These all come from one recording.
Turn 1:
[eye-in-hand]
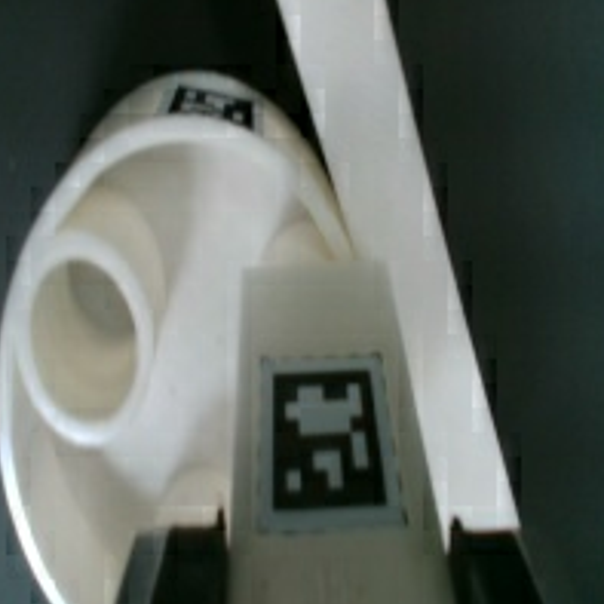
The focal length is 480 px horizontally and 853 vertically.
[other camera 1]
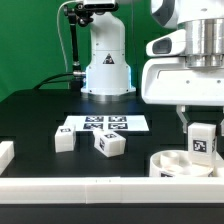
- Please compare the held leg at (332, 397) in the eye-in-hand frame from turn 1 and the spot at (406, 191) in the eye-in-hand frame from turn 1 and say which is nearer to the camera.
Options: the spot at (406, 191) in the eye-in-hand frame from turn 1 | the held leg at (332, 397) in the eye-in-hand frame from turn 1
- the held leg at (332, 397) in the eye-in-hand frame from turn 1
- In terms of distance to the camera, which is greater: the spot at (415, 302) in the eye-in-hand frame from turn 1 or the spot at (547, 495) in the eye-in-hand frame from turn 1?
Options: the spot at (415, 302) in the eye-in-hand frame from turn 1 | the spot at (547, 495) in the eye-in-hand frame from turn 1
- the spot at (547, 495) in the eye-in-hand frame from turn 1
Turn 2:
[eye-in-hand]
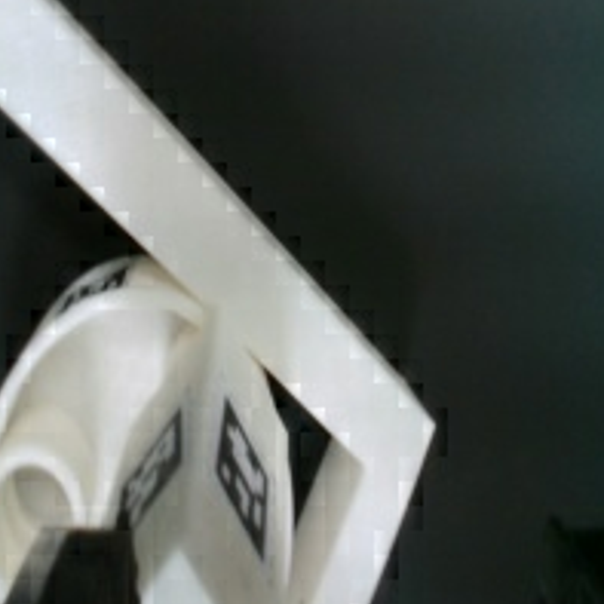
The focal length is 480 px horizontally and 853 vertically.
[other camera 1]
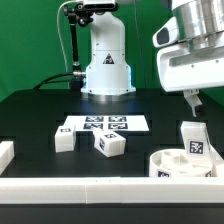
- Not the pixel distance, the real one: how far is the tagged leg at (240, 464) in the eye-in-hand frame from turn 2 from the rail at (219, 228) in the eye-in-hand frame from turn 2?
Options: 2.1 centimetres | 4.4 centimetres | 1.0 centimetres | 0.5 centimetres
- 4.4 centimetres
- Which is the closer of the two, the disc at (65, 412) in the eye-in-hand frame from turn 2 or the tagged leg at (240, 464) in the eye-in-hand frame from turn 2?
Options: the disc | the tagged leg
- the tagged leg
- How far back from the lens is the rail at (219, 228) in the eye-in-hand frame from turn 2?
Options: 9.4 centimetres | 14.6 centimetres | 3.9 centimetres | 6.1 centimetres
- 14.6 centimetres
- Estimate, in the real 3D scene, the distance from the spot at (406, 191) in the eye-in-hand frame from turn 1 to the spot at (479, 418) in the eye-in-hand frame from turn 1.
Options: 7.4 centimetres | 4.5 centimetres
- 4.5 centimetres
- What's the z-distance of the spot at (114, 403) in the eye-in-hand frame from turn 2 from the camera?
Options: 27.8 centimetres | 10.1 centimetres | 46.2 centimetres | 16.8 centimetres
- 16.8 centimetres
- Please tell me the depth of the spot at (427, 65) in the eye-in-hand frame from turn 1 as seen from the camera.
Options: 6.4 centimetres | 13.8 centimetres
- 13.8 centimetres
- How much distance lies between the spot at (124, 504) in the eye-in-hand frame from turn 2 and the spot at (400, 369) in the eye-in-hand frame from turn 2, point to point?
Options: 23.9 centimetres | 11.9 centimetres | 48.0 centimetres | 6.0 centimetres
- 11.9 centimetres
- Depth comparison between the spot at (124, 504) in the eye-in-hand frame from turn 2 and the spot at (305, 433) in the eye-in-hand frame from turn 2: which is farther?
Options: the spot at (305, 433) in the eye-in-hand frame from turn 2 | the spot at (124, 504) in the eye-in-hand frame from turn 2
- the spot at (305, 433) in the eye-in-hand frame from turn 2
